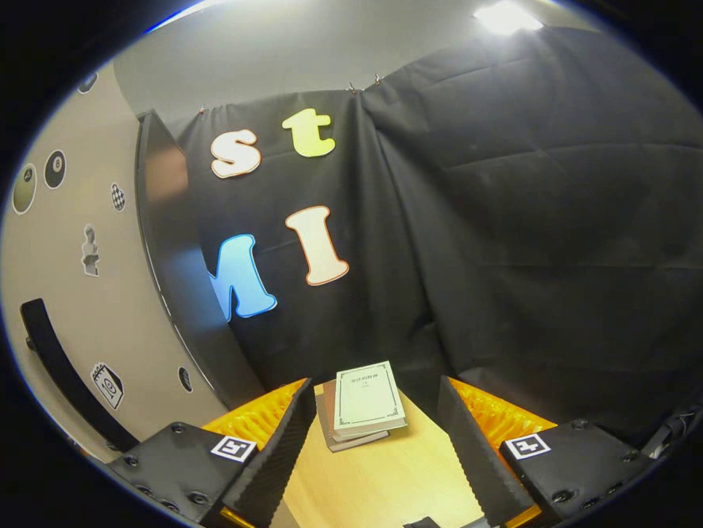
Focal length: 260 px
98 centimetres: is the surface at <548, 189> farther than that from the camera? no
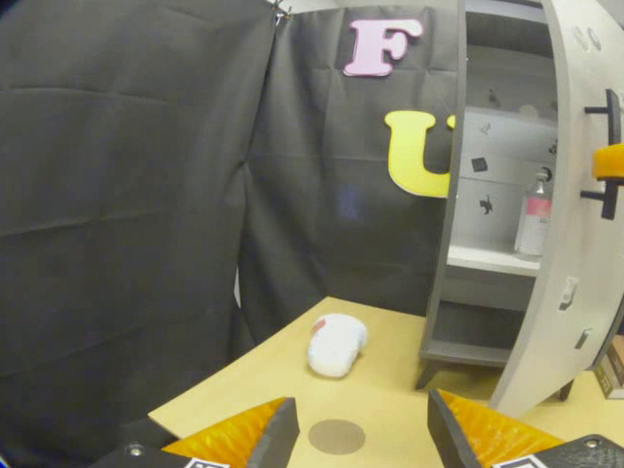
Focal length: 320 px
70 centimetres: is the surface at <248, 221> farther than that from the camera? yes
